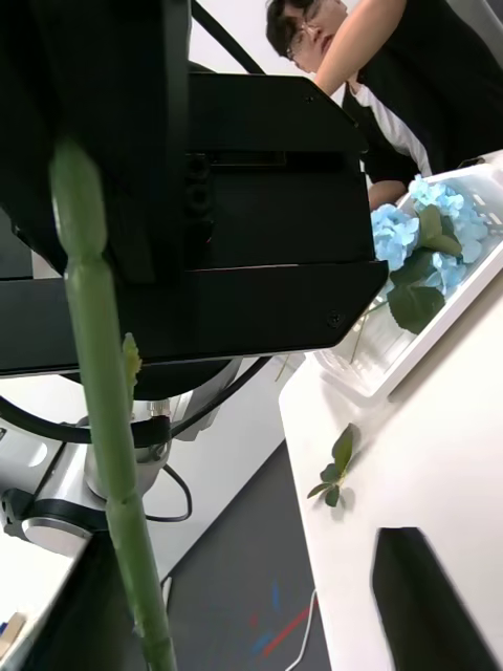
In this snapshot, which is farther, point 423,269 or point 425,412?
point 423,269

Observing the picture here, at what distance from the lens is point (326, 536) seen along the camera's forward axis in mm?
551

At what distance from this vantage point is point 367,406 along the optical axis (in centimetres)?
60.7

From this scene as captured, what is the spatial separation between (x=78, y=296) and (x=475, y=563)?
0.422 meters

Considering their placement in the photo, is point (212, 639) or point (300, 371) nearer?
point (300, 371)

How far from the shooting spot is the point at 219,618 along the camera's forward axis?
2.122 meters

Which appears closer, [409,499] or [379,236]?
[409,499]

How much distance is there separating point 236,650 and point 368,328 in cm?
178.8

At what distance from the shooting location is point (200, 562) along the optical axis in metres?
2.717

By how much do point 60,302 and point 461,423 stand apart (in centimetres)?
48.8

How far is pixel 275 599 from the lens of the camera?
1.829 meters

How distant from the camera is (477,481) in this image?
1.322ft

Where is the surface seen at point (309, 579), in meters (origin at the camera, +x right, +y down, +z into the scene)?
(0.265, 1.016, 1.713)

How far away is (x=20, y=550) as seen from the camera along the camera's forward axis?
8.591 feet

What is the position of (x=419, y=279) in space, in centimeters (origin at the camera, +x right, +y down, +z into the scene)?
(27.9, -9.3, 66.1)

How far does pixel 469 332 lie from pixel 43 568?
2.971m

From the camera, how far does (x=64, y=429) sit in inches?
6.30
